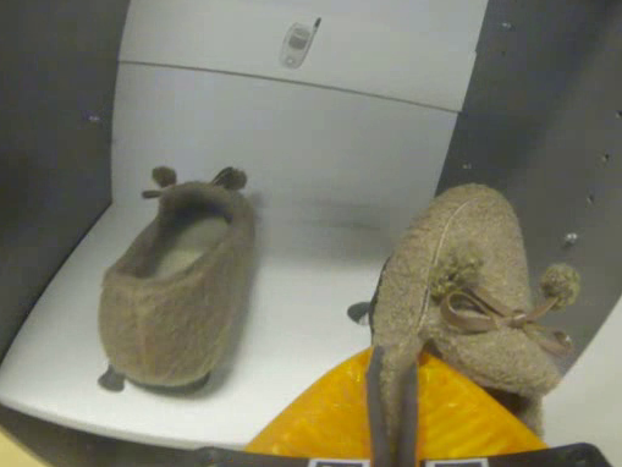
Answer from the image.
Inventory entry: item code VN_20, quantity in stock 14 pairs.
Prompt: If you measured from the camera, would point (x=566, y=325) or point (x=593, y=396) be closer?
Response: Point (x=593, y=396) is in front.

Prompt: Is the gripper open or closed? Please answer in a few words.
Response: Closed, holding a slipper.

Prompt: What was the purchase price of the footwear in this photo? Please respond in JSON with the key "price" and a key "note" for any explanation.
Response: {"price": null, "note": "The price cannot be determined from the photo."}

Prompt: How far is point (x=323, y=443) from me, looking through this camera? Roughly is fine.
Response: 9 centimetres.

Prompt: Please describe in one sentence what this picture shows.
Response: The picture shows a pair of brown, fuzzy slippers with bows and pom-poms, one resting on a white surface between dark side panels and the other held by a gripper with orange-yellow fingers.

Prompt: depth check: the shelf located at (x=309, y=294) beyond point (x=460, y=179)? True or false?
Response: false

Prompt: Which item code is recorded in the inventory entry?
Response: The recorded item code is VN_20.

